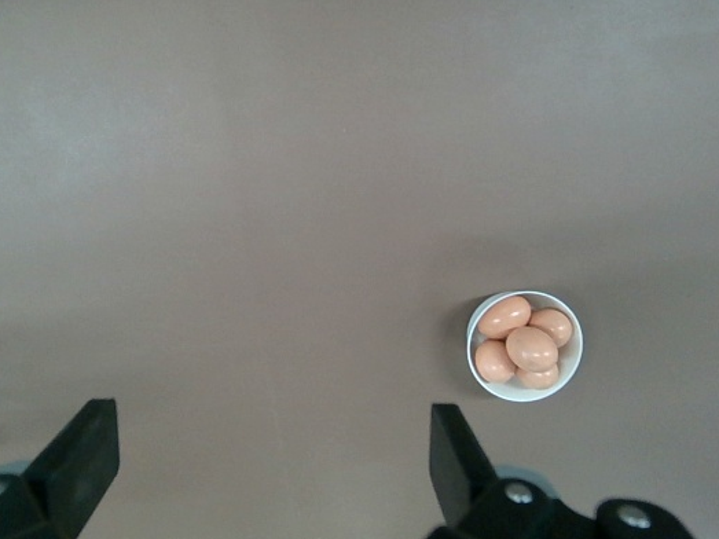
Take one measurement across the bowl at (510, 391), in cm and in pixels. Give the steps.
Physical size ≈ 11.4 cm
Opposite edges: (468, 346), (582, 346)
Apparent size = 582 − 468 = 114 px
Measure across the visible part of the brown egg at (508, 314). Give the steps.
Physical size ≈ 5.8 cm
Opposite edges: (480, 332), (528, 303)
Apparent size = √((528 − 480)² + (332 − 303)²) = 56 px
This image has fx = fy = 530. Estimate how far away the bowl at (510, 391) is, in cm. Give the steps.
Distance = focal length × physical size / apparent size = 530 × 11.4 / 114 = 53.0 cm
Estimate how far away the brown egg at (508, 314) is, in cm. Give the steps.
Distance = focal length × physical size / apparent size = 530 × 5.8 / 56 = 54.9 cm
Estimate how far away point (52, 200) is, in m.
0.58
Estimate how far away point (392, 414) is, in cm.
60.1
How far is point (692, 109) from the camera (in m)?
0.55
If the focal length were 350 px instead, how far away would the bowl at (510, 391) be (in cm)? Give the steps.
Distance = focal length × physical size / apparent size = 350 × 11.4 / 114 = 35.0 cm
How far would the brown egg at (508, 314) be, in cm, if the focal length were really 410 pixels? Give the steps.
Distance = focal length × physical size / apparent size = 410 × 5.8 / 56 = 42.5 cm
